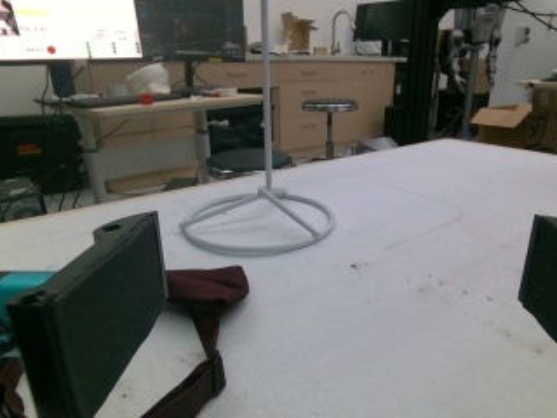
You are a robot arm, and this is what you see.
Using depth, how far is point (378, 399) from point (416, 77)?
185.6 centimetres

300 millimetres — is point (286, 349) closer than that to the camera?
yes

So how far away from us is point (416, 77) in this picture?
176.0 centimetres

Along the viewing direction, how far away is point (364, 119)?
340.0 centimetres

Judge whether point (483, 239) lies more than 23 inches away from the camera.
no

